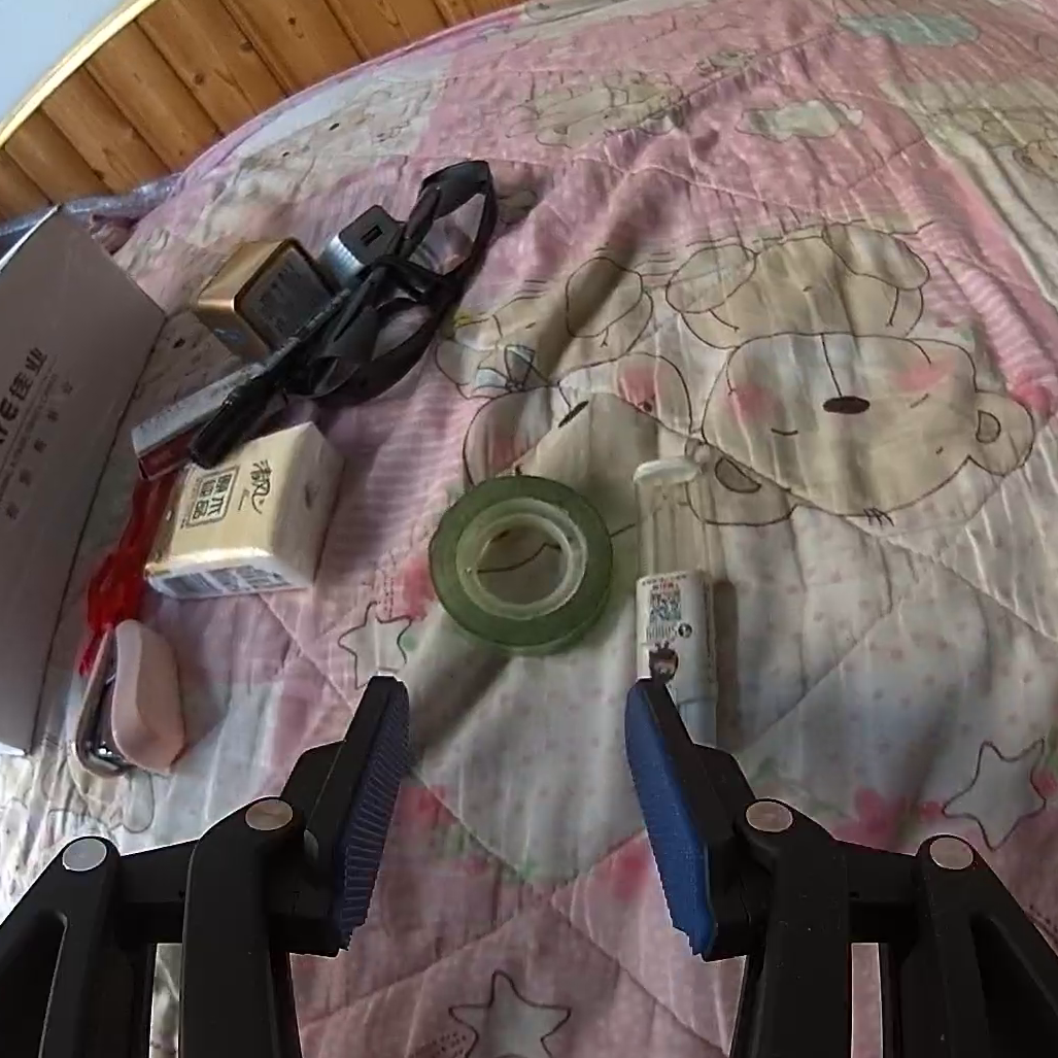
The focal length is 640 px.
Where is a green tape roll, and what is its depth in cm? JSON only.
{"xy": [520, 562], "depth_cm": 17.7}
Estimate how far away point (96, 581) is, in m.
0.26
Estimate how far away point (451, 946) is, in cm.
13.4
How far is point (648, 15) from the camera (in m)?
0.38
